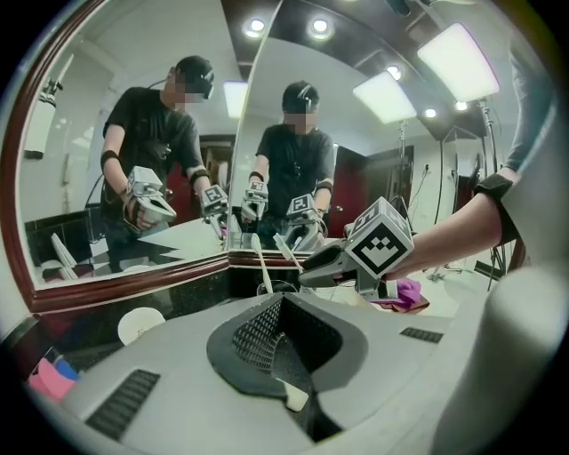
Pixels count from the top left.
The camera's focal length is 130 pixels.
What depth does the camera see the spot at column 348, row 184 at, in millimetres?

1774 millimetres

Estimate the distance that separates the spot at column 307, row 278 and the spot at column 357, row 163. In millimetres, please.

2129 millimetres

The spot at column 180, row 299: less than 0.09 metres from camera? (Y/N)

N

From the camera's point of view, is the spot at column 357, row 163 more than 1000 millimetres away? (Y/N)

Y

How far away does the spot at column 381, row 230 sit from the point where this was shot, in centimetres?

13.6 centimetres

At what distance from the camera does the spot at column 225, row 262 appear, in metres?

0.265 metres

